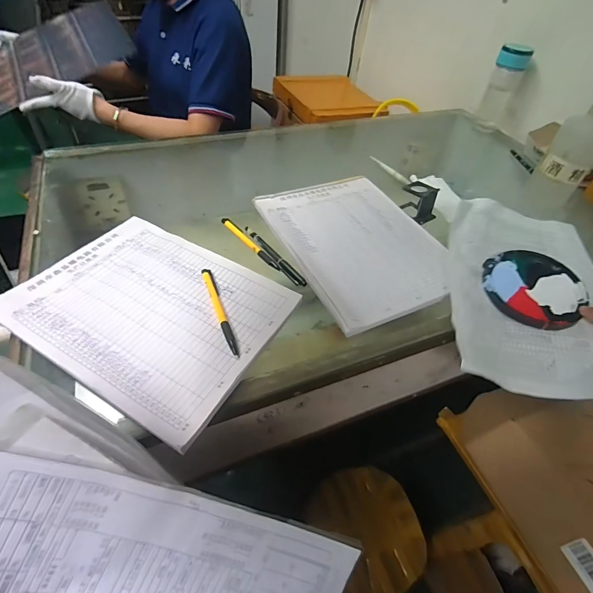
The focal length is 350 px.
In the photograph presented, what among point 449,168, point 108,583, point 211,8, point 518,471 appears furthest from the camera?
point 449,168

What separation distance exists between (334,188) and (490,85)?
1.641ft

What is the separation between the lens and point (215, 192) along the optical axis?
82.1cm

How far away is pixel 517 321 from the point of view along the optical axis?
0.441 meters

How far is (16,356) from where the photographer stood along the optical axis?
1.228 feet

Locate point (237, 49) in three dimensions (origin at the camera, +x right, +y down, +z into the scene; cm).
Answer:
(-14.4, -60.6, 86.4)

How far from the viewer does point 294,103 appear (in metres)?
1.165

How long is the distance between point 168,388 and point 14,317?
196mm

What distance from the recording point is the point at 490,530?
0.554 metres

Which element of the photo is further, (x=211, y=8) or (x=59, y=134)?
(x=59, y=134)

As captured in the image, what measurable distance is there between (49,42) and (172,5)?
317mm

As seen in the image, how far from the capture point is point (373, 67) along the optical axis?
1.257 m

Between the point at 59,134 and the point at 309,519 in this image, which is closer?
the point at 309,519

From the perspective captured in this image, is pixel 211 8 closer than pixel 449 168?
Yes

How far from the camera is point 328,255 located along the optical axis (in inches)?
19.50

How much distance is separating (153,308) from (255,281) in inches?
4.97

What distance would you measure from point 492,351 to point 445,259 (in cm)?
14.1

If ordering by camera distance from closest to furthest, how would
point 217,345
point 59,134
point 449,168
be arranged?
point 217,345 → point 449,168 → point 59,134

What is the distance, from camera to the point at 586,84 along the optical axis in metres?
0.700

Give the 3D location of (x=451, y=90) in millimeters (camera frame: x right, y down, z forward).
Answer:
(417, -555, 947)

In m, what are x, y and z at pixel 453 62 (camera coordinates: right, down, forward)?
(0.416, -0.622, 0.937)

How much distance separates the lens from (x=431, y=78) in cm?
102.2

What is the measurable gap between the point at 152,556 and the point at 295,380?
0.190 meters
